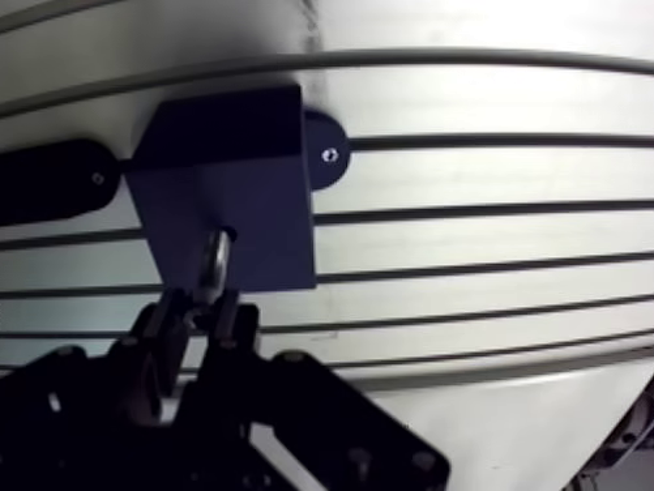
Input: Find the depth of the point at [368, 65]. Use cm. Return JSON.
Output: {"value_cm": 24}
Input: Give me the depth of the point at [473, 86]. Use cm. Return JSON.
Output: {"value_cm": 25}
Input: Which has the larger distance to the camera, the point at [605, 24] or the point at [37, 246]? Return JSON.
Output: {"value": "point at [37, 246]"}
